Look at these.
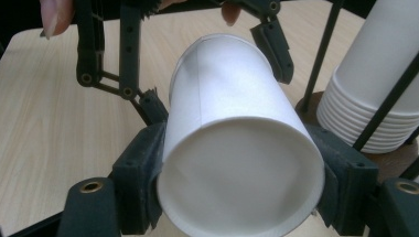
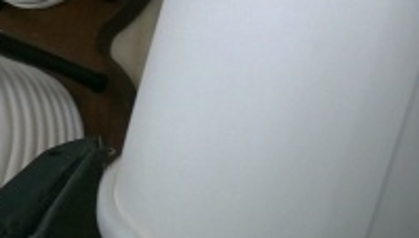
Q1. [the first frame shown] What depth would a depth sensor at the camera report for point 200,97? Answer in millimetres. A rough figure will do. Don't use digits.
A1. Seventy-three millimetres

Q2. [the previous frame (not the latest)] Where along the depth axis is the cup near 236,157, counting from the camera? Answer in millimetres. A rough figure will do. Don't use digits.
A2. Sixty-four millimetres

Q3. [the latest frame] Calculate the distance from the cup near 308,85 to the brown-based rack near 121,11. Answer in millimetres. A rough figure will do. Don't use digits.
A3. One hundred forty-three millimetres

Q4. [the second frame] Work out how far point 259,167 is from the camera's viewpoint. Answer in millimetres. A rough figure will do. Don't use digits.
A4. Sixty-six millimetres

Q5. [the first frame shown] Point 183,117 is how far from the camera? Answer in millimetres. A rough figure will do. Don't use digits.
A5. Seventy-one millimetres

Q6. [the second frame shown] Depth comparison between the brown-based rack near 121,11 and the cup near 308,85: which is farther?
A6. The brown-based rack

